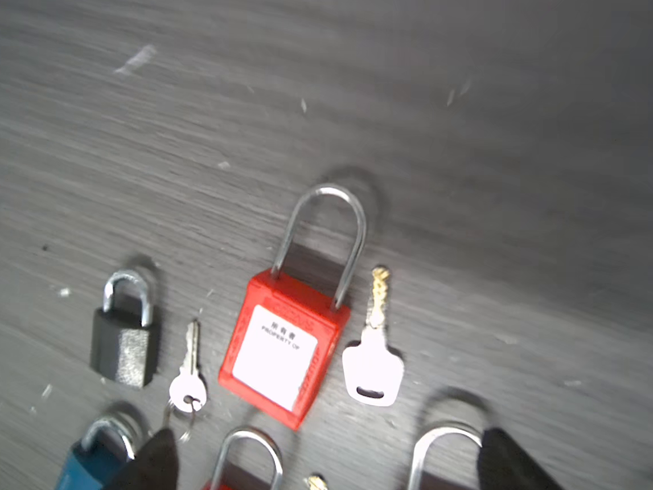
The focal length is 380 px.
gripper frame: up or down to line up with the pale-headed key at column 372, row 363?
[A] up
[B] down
[B] down

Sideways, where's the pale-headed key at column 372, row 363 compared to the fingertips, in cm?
Right: 1.7 cm.

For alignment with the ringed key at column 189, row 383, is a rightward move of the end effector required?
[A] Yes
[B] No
[B] No

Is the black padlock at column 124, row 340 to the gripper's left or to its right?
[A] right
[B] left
[B] left

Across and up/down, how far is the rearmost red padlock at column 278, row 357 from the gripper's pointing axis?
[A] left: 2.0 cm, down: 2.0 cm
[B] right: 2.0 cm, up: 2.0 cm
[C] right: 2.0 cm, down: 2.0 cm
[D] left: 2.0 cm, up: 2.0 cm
[A] left: 2.0 cm, down: 2.0 cm

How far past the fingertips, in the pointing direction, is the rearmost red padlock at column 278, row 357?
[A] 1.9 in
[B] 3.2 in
[A] 1.9 in

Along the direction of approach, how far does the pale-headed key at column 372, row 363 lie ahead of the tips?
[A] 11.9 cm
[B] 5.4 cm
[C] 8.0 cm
[B] 5.4 cm

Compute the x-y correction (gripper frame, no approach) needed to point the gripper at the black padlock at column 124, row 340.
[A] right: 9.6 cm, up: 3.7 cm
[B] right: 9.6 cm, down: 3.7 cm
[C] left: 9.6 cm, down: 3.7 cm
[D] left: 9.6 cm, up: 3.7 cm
[C] left: 9.6 cm, down: 3.7 cm

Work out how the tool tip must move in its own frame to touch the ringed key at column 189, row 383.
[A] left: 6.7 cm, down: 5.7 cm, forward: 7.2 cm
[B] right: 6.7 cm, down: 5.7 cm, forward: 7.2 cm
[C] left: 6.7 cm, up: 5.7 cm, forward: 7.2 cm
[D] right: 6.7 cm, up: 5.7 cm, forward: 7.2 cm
[A] left: 6.7 cm, down: 5.7 cm, forward: 7.2 cm

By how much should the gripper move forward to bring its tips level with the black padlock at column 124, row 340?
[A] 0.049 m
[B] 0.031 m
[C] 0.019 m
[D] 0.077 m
[D] 0.077 m

